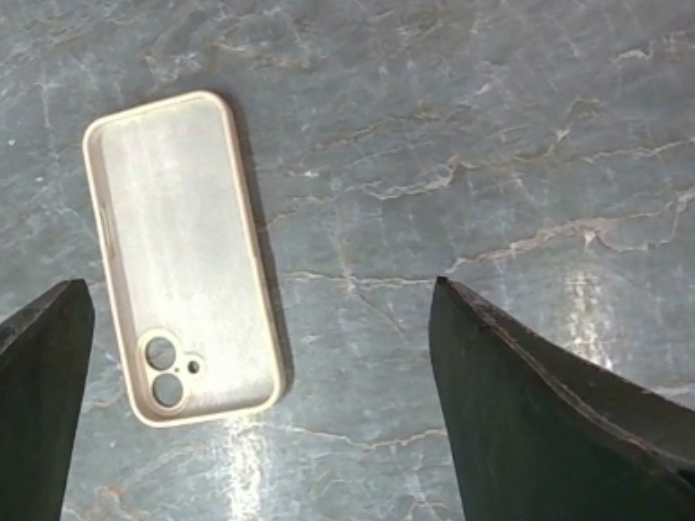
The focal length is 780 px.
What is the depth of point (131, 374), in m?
0.37
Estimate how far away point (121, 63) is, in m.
0.39
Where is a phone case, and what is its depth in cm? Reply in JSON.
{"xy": [185, 279], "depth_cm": 37.4}
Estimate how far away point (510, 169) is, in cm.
33.5
